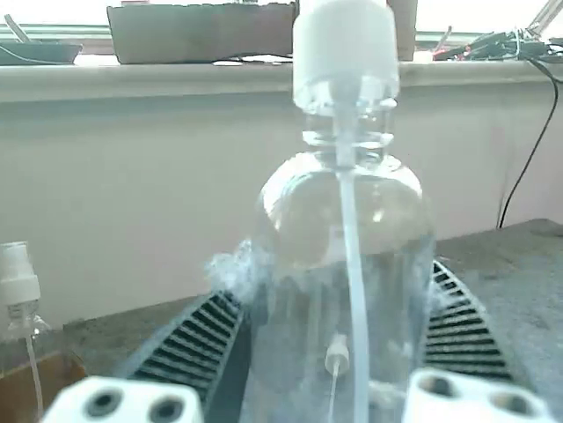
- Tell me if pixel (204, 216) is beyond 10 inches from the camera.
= Yep.
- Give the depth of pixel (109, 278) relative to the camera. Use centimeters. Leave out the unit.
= 45.3
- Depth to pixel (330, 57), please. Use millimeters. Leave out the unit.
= 97
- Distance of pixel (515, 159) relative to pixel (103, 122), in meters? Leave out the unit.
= 0.621
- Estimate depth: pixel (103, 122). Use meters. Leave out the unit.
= 0.409
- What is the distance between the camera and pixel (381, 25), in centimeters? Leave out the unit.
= 9.9
